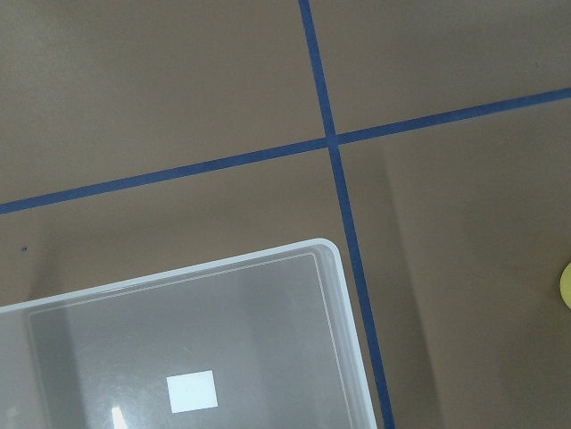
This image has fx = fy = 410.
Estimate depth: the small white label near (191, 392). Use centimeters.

39.9 centimeters or so.

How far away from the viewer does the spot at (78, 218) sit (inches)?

It's 16.0 inches away.

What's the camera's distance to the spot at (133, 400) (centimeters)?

Somewhere near 40.0 centimeters.

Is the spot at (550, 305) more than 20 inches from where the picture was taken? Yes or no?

no

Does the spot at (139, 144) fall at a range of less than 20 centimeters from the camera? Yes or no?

no

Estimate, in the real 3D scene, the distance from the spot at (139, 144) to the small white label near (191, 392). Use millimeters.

About 246 millimeters apart.

